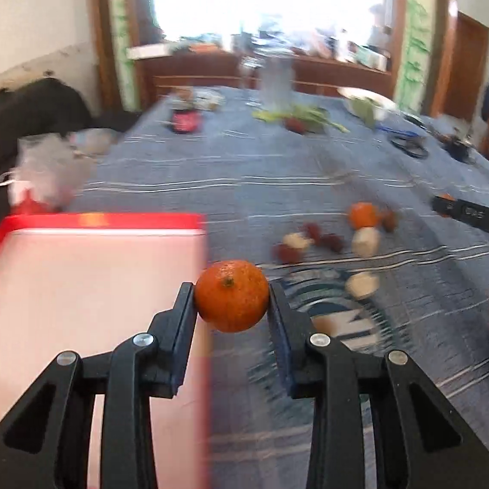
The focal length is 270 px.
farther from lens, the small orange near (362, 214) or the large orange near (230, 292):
the small orange
